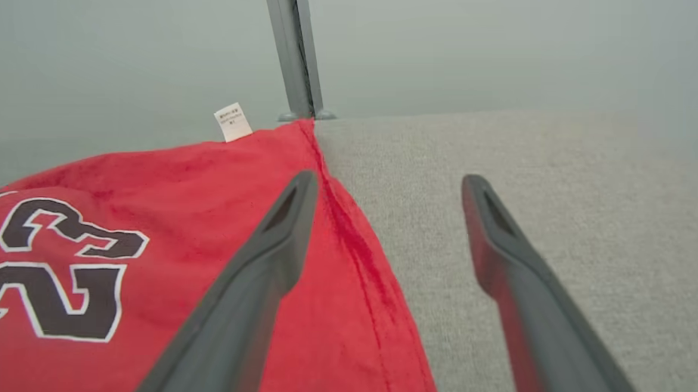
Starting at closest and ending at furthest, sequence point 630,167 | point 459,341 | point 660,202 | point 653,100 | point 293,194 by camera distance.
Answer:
point 293,194
point 459,341
point 660,202
point 630,167
point 653,100

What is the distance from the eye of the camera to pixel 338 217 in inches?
9.97

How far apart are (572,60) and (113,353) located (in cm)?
70.4

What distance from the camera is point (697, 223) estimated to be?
0.709 ft

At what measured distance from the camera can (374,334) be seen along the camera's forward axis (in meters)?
0.183

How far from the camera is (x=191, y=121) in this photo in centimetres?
72.4

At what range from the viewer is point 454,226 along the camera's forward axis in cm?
23.9

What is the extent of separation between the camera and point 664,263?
0.640ft

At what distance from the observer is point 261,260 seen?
8.0 cm

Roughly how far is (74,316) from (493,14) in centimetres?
62.0

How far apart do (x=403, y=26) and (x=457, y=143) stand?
0.340 meters

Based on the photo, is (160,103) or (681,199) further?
(160,103)

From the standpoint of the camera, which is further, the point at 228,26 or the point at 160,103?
the point at 160,103

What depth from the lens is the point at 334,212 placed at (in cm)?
25.8

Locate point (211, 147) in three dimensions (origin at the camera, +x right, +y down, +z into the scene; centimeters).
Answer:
(-11.7, -4.2, 32.7)

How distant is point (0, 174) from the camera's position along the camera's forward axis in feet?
1.203

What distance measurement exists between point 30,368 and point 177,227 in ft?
0.309

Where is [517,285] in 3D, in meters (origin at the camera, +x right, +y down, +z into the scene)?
(0.033, 0.018, 0.071)

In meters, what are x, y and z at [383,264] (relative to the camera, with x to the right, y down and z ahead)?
(0.020, 0.039, 0.217)

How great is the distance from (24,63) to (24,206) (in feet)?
2.085

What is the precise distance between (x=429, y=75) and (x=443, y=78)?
0.087 ft

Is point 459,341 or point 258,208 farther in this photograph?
point 258,208

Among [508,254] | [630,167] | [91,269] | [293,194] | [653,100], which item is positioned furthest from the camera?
[653,100]
